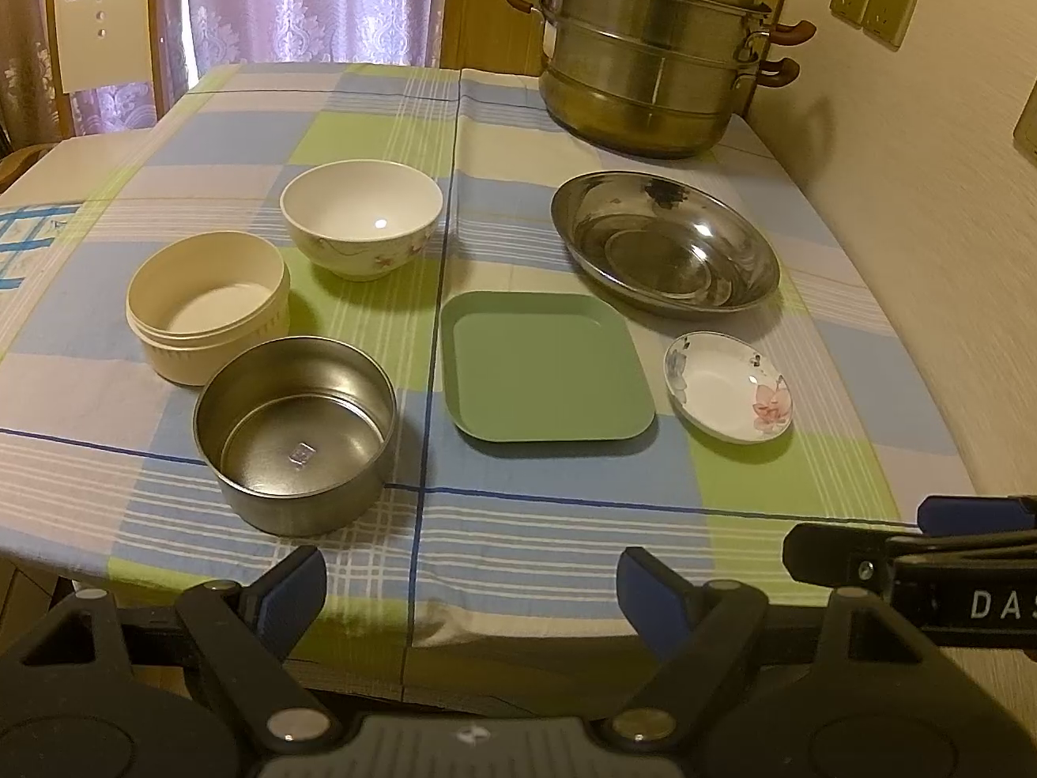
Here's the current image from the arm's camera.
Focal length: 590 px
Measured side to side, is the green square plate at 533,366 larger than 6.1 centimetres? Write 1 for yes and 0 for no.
1
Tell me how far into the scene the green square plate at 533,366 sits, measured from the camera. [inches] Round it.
Close to 16 inches.
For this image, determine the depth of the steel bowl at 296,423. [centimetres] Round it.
36 centimetres or so.
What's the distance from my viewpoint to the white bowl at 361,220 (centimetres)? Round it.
Around 47 centimetres.
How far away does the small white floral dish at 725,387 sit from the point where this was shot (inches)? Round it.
The small white floral dish at 725,387 sits about 17 inches away.
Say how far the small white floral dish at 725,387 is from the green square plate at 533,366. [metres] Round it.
Straight line: 0.15 metres.
